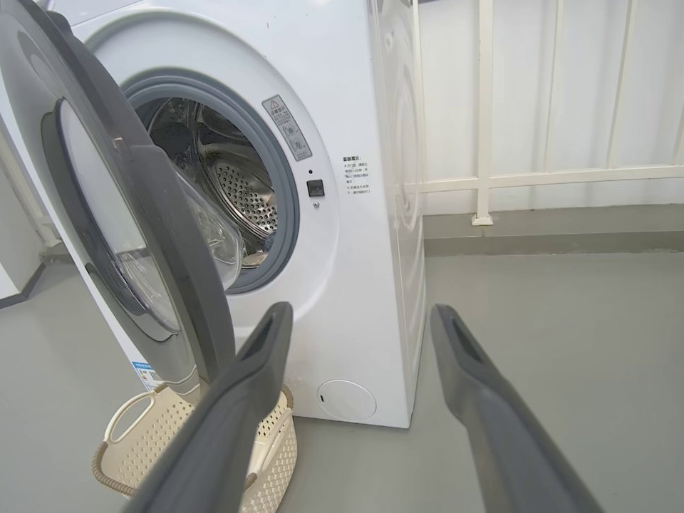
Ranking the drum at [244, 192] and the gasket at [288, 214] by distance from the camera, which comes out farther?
The drum.

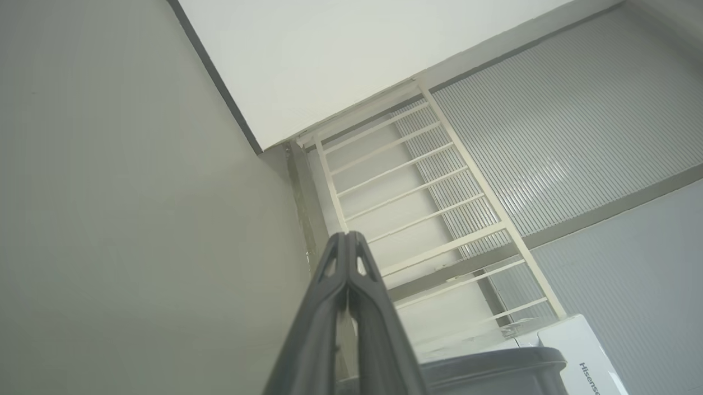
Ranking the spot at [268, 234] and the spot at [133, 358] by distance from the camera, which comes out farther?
The spot at [268, 234].

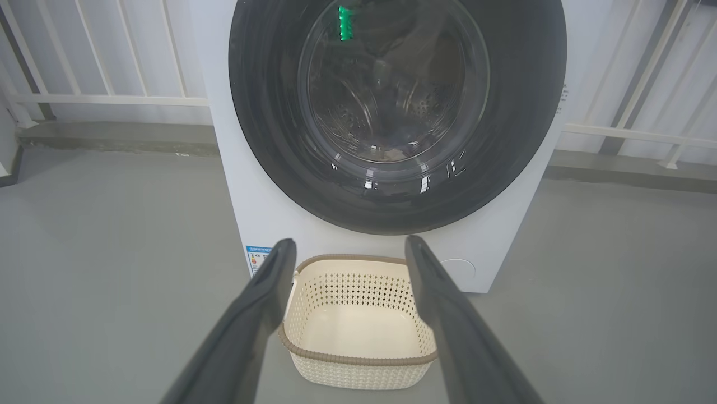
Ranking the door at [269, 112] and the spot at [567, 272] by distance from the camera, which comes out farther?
The spot at [567, 272].

